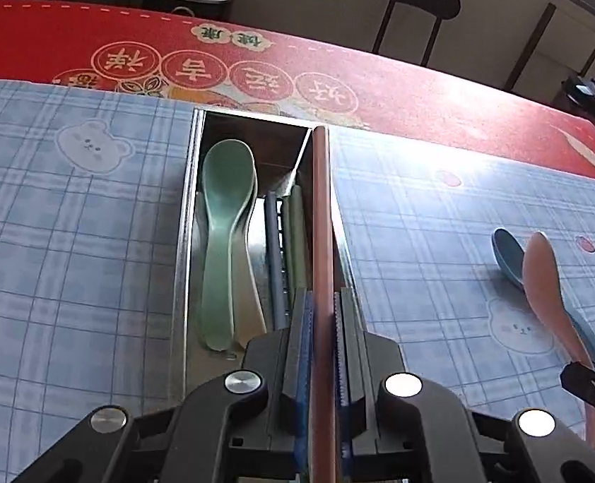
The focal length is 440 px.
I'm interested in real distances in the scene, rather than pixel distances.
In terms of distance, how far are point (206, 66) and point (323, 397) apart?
0.398 m

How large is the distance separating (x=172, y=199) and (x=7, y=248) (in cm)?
11.9

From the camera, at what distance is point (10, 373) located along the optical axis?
181 mm

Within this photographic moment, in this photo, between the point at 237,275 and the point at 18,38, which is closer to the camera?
the point at 237,275

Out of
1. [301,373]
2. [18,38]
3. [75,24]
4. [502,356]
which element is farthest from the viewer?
[75,24]

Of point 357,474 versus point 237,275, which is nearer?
point 357,474

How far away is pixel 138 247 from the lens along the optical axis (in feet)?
0.845

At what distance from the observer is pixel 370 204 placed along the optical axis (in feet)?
1.137

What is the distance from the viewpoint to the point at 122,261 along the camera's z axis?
247mm

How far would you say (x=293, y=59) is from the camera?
0.488 m

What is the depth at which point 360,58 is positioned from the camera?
1.783 feet

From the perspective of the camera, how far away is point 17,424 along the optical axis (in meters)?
0.166

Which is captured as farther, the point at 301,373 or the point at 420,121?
the point at 420,121

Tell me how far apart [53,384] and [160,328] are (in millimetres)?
69

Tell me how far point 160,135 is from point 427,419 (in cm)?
31.2

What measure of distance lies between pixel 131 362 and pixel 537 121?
659 millimetres

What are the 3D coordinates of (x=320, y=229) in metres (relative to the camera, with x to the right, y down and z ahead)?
(0.008, -0.004, 0.145)

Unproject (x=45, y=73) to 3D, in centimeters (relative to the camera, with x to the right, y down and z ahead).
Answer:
(-24.3, -15.1, 34.1)

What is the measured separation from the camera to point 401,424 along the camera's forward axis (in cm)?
7.6

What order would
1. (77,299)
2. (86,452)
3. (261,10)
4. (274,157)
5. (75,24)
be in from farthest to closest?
(261,10) > (75,24) > (274,157) > (77,299) > (86,452)

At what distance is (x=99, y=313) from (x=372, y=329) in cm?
16.2

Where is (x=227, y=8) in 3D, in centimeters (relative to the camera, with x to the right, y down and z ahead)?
(-17.9, -56.8, 95.6)

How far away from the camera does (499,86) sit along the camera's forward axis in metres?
1.448
